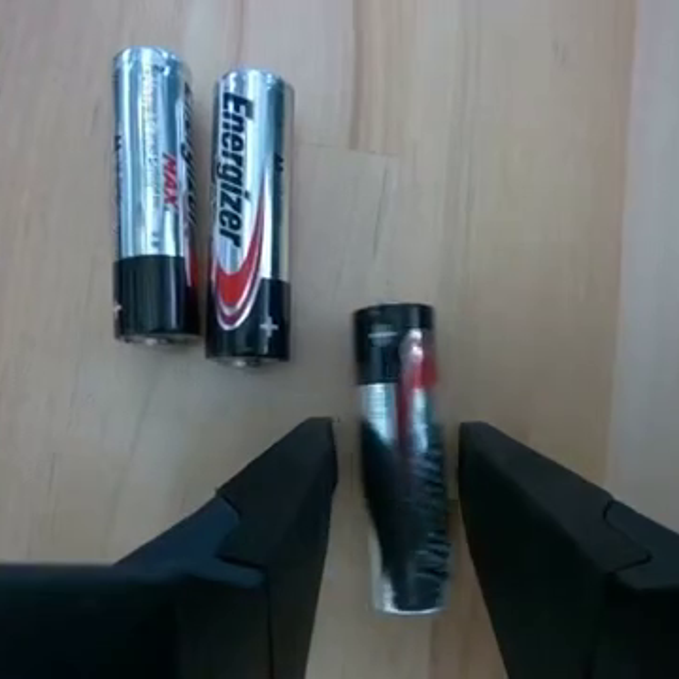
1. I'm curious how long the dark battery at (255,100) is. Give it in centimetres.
4.2
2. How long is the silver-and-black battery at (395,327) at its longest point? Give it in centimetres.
4.3
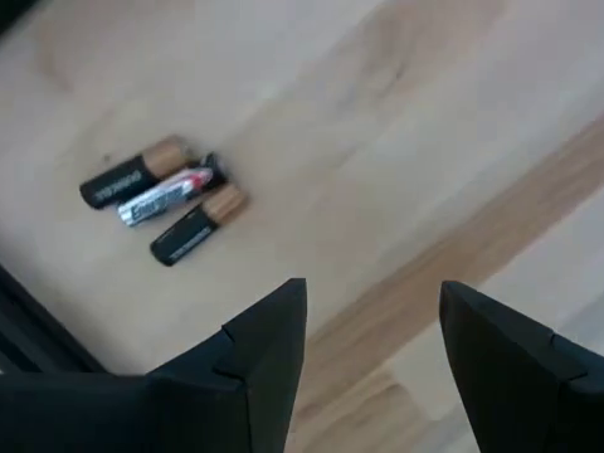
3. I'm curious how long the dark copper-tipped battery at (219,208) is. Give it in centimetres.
5.0
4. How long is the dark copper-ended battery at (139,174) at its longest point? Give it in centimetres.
5.4
